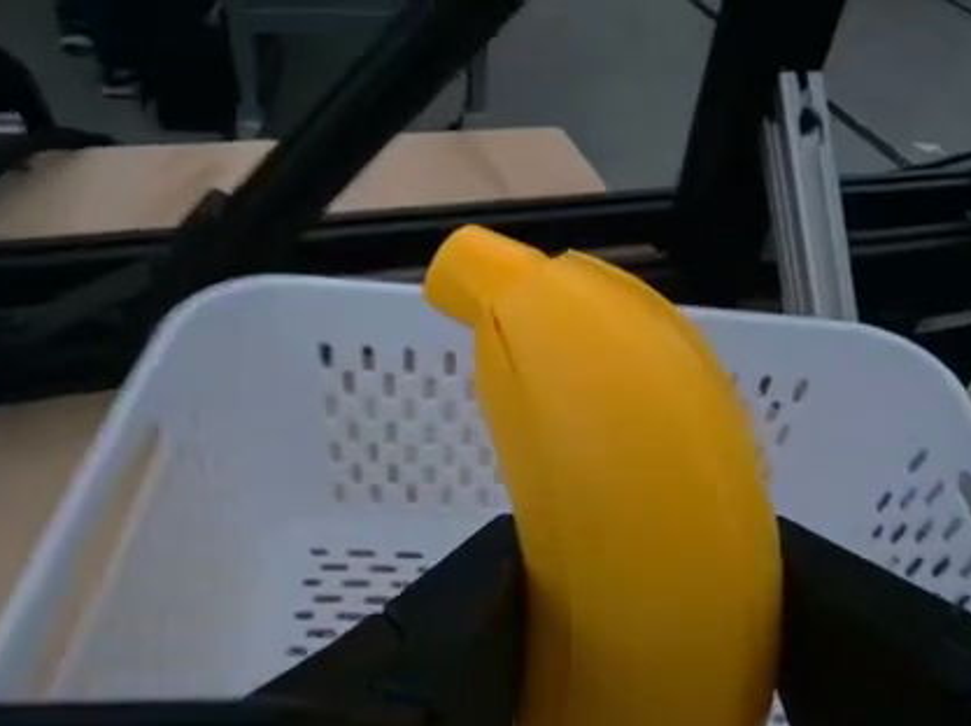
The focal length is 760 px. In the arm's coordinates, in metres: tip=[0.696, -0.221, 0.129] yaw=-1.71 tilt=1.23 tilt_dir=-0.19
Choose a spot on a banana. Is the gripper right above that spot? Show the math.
Banana: pixel (627, 513)
Going straight down, the gripper lands at: (643, 557)
Gap right in the image ≈ -0.007 m
Gap up in the image ≈ -0.013 m, after correcting for the viewing angle (in raw pixels, the point is above the landing spot)
Image right, in the arm's axes = (cos(yaw), sin(yaw)) = (cos(-1.71), sin(-1.71)) = (-0.139, -0.990)
Image up, in the arm's axes = (-sin(yaw), cos(yaw)) = (0.990, -0.139)
Move = gap right · image right + gap up · image up = -0.007 · (-0.139, -0.990) + (-0.013) · (0.990, -0.139) = (-0.012, 0.009) m
Goal = tip + move = (0.696, -0.221) + (-0.012, 0.009) = (0.684, -0.212) m
Distance to move = √((-0.012)² + 0.009²) = 0.015 m
Lined up (within 0.02 m)? 0.015 < 0.02, so yes
